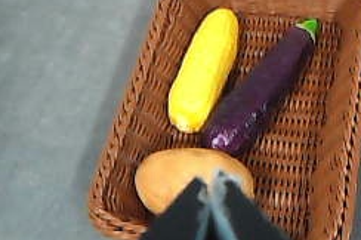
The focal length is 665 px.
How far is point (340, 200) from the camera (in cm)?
46.4
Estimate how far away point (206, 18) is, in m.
0.602
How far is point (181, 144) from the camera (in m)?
0.557
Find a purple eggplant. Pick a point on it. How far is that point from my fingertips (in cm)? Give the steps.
Where the fingertips would meet: at (224, 223), depth ≈ 12.3 cm
Purple eggplant: at (259, 89), depth ≈ 54.4 cm
Ahead = object depth - fingertip depth = 54.4 - 12.3 = 42.1 cm
Right of the fingertips ≈ 3.2 cm
Down from the fingertips ≈ -0.8 cm
Distance = sqrt(ahead^2 + right^2 + down^2) = sqrt(42.1^2 + 3.2^2 + (-0.8)^2) = 42.2 cm
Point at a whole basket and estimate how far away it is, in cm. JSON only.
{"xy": [346, 80], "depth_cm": 53.3}
